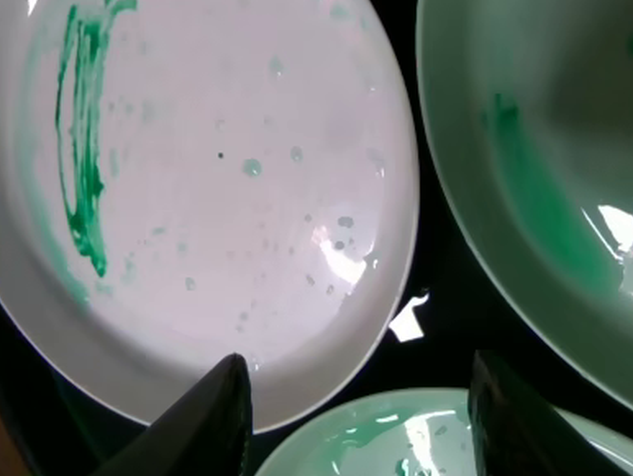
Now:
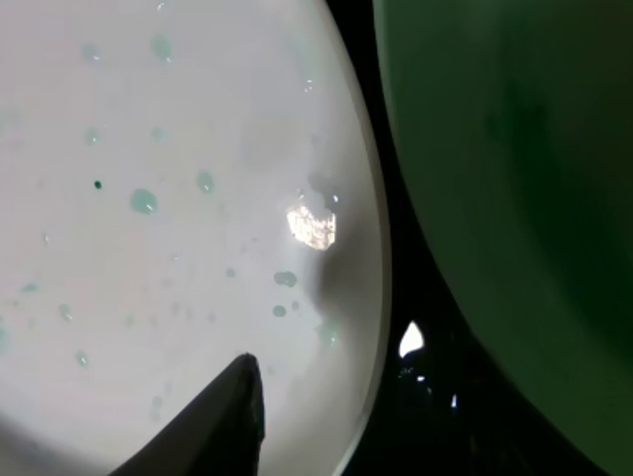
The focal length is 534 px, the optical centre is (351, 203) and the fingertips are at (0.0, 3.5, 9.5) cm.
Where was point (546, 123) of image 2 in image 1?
[517, 120]
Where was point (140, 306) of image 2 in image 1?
[239, 243]
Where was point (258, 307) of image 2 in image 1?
[325, 243]
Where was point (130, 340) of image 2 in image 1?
[229, 269]
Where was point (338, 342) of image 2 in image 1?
[378, 266]
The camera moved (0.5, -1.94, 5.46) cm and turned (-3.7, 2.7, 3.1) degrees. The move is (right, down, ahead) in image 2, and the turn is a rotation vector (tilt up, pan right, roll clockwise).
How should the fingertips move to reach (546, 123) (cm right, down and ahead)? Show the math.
Match in image 1: (517, 120)
Lens distortion: small
With the camera's turn undone = (517, 120) rotated by (3.7, -2.7, -3.1) degrees = (486, 77)
Shift in x = 486 − 546 = -60 px
Pixels from centre = 486 − 351 = 135 px
Depth = (focal length × move right − pixels from centre × move ahead) ÷ shift = (534 × 0.5 − 135 × 5.46) ÷ (-60) = (267 − 737.1) ÷ (-60) = -470.1 ÷ (-60) = 7.8 cm
Right of the camera = (x − centre x) × depth ÷ focal length = (546 − 351) × 7.8 ÷ 534 = 2.8 cm
Down from the camera = (y − centre y) × depth ÷ focal length = (123 − 203) × 7.8 ÷ 534 = -1.2 cm
From the fingertips = (right, down, depth) − fingertips = (2.8, -1.2, 7.8) − (0.0, 3.5, 9.5) = (2.8, -4.7, -1.7) cm
Between the fingers? no
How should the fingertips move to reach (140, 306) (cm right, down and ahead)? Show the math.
Match in image 1: (239, 243)
Lens distortion: small
With the camera's turn undone = (239, 243) rotated by (3.7, -2.7, -3.1) degrees = (214, 215)
Shift in y = 215 − 306 = -91 px
Pixels from centre = 215 − 203 = 12 px
Depth = (focal length × move down − pixels from centre × move ahead) ÷ shift = (534 × (-1.94) − 12 × 5.46) ÷ (-91) = (-1035.96 − 65.52) ÷ (-91) = -1101.48 ÷ (-91) = 12.1 cm
Right of the camera = (x − centre x) × depth ÷ focal length = (140 − 351) × 12.1 ÷ 534 = -4.8 cm
Down from the camera = (y − centre y) × depth ÷ focal length = (306 − 203) × 12.1 ÷ 534 = 2.3 cm
From the fingertips = (right, down, depth) − fingertips = (-4.8, 2.3, 12.1) − (0.0, 3.5, 9.5) = (-4.8, -1.2, 2.6) cm
Between the fingers? no
